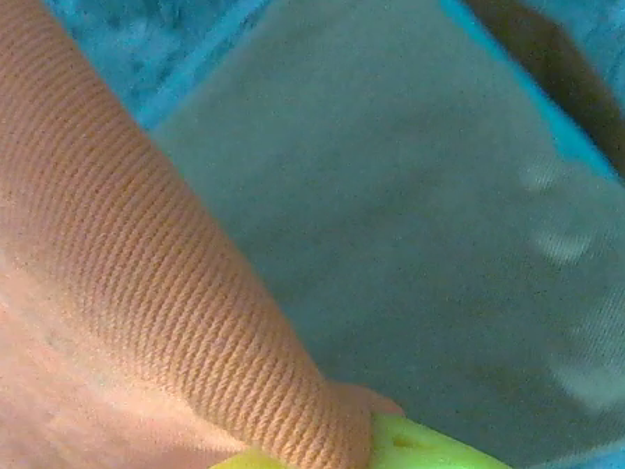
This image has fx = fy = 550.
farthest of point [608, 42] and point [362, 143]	point [608, 42]
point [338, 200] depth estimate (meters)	0.249
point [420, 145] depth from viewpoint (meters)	0.227
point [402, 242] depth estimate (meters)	0.245
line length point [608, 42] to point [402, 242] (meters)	0.199
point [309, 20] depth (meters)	0.258
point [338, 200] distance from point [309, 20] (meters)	0.087
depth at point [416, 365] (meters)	0.235
